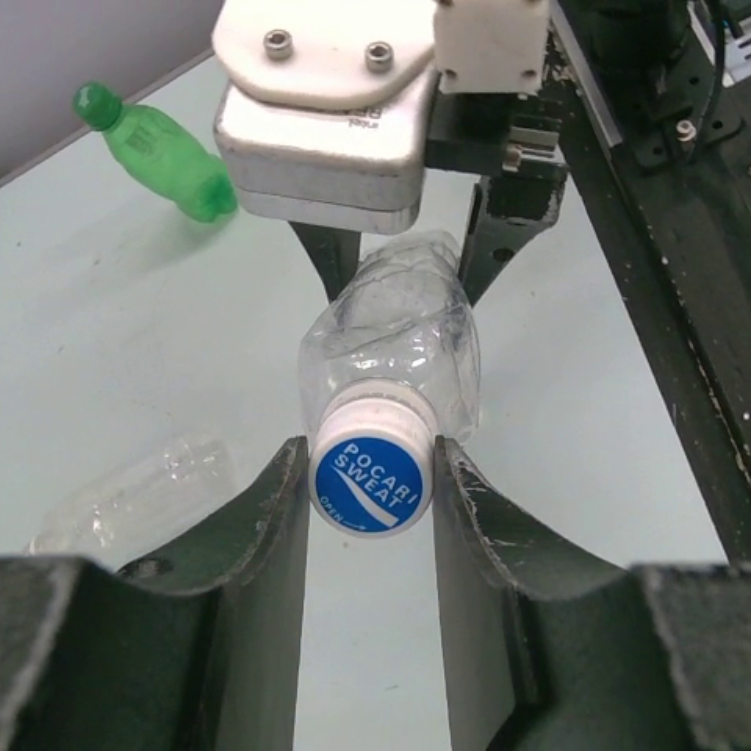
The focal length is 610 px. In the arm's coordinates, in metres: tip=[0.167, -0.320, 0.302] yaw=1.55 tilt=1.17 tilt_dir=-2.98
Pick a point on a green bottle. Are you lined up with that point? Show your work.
Green bottle: pixel (155, 149)
Where the gripper would land if it went straight down: (553, 505)
Gap right in the image ≈ -0.279 m
Gap up in the image ≈ 0.287 m
Image right, in the arm's axes = (cos(yaw), sin(yaw)) = (cos(1.55), sin(1.55)) = (0.021, 1.000)
Image up, in the arm's axes = (-sin(yaw), cos(yaw)) = (-1.000, 0.021)
Move = gap right * image right + gap up * image up = -0.279 * (0.021, 1.000) + 0.287 * (-1.000, 0.021) = (-0.293, -0.273) m
Goal = tip + move = (0.167, -0.320) + (-0.293, -0.273) = (-0.126, -0.593) m
Length of the move = sqrt((-0.293)^2 + (-0.273)^2) = 0.400 m
Lined up (within 0.02 m)? 0.400 >= 0.02, so no
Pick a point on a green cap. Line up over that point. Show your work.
Green cap: pixel (97, 105)
Where the gripper would land if it went straight down: (553, 505)
Gap right in the image ≈ -0.284 m
Gap up in the image ≈ 0.292 m
Image right, in the arm's axes = (cos(yaw), sin(yaw)) = (cos(1.55), sin(1.55)) = (0.021, 1.000)
Image up, in the arm's axes = (-sin(yaw), cos(yaw)) = (-1.000, 0.021)
Move = gap right * image right + gap up * image up = -0.284 * (0.021, 1.000) + 0.292 * (-1.000, 0.021) = (-0.298, -0.278) m
Goal = tip + move = (0.167, -0.320) + (-0.298, -0.278) = (-0.131, -0.598) m
Length of the move = sqrt((-0.298)^2 + (-0.278)^2) = 0.408 m
Lined up before the move (within 0.02 m)? 0.408 >= 0.02, so no
